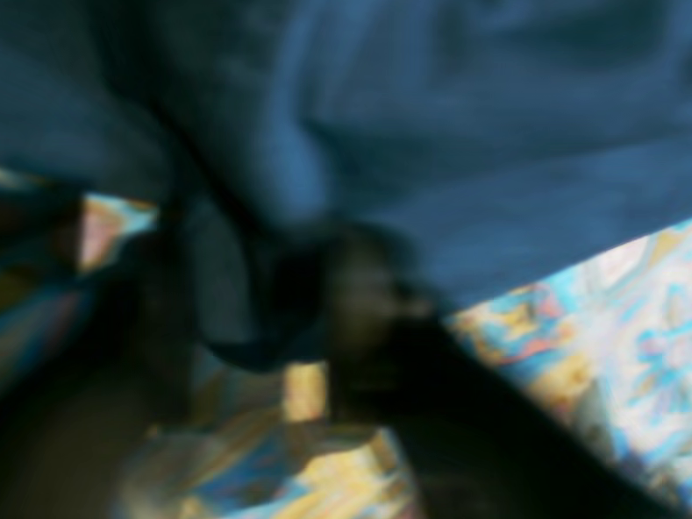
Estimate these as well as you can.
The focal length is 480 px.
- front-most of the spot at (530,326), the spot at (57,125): spot at (57,125)
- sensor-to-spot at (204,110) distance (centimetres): 10
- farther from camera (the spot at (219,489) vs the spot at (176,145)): spot at (219,489)
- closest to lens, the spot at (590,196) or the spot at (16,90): spot at (16,90)
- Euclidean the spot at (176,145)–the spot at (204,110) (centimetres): 1
